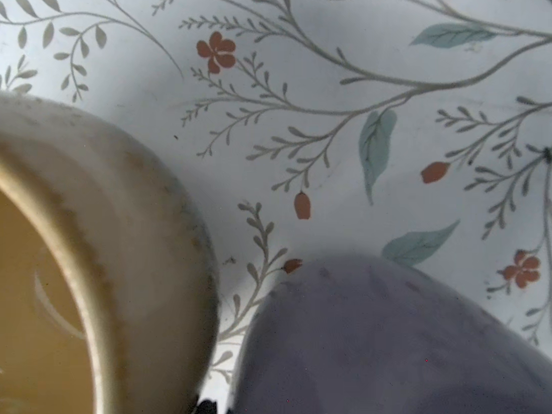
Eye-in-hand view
What's the distance to the point at column 268, row 275 from the camera position?
It's roughly 136 mm from the lens.
Estimate the distance between the camera and the point at column 329, row 107.
Somewhere near 136 mm.
I'd like the distance from the camera to the point at column 44, row 80.
About 132 mm.
If you stretched a string from the point at column 466, row 173 straight to the point at column 268, row 275, how long would it be?
85 mm
For this image, determine the depth of the point at column 257, row 27.
I'd say 135 mm.
